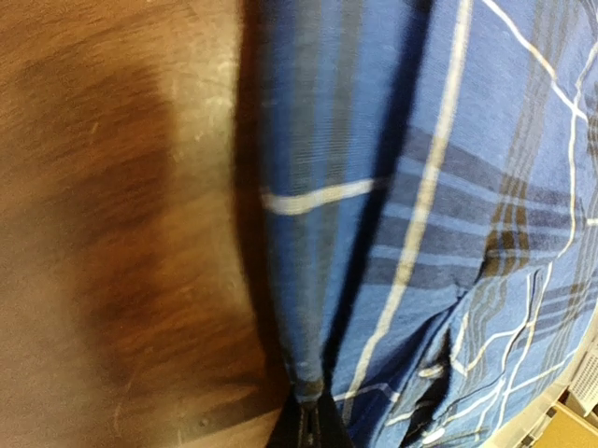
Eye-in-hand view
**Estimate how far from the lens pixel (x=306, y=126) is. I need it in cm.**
6 cm

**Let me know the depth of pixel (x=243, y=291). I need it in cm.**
7 cm

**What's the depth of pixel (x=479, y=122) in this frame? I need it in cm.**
8 cm

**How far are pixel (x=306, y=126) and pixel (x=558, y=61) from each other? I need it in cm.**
13 cm

